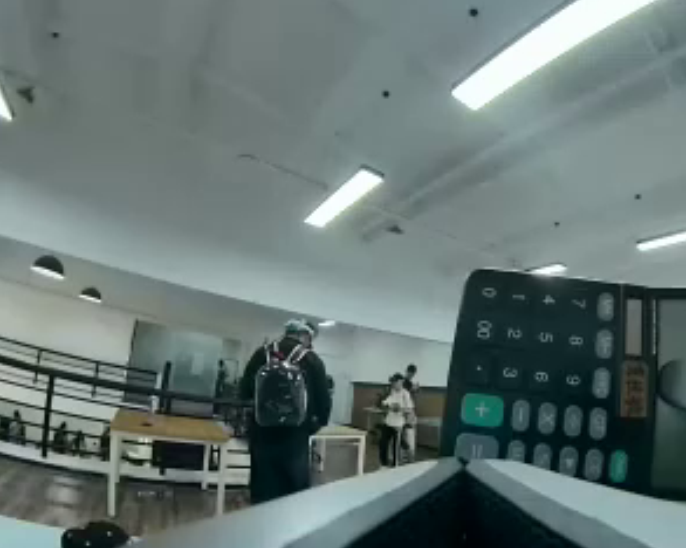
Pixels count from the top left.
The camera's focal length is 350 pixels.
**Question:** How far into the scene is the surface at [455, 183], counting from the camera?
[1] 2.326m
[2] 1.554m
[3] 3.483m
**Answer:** [3] 3.483m

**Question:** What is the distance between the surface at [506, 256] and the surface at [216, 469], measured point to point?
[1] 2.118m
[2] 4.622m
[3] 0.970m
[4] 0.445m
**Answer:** [2] 4.622m

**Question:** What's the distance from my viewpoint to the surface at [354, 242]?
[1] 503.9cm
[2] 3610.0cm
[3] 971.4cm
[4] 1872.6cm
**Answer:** [1] 503.9cm

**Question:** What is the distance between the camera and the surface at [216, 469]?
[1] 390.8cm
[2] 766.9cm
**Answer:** [1] 390.8cm

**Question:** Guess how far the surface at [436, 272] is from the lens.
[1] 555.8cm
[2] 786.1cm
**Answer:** [1] 555.8cm

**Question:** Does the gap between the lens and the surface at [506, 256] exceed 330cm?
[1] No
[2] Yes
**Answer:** [2] Yes

